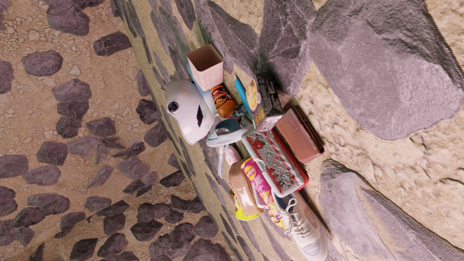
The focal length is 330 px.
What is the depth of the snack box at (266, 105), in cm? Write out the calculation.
Edge pixels: (255, 74), (271, 130)
Physical size ≈ 14.2 cm
Size in pixels = √((271 - 255)² + (130 - 74)²) = 58 px
Depth = focal length × physical size / size in pixels = 330 × 14.2 / 58 = 80.8 cm
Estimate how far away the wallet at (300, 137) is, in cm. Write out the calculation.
Edge pixels: (285, 113), (314, 158)
Physical size ≈ 12.4 cm
Size in pixels = √((314 - 285)² + (158 - 113)²) = 54 px
Depth = focal length × physical size / size in pixels = 330 × 12.4 / 54 = 75.8 cm
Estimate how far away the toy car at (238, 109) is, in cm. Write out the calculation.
Edge pixels: (230, 117), (245, 107)
Physical size ≈ 5.6 cm
Size in pixels = √((245 - 230)² + (117 - 107)²) = 18 px
Depth = focal length × physical size / size in pixels = 330 × 5.6 / 18 = 102.7 cm
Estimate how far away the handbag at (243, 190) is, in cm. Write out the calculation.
Edge pixels: (234, 163), (252, 215)
Physical size ≈ 20.4 cm
Size in pixels = √((252 - 234)² + (215 - 163)²) = 55 px
Depth = focal length × physical size / size in pixels = 330 × 20.4 / 55 = 122.4 cm
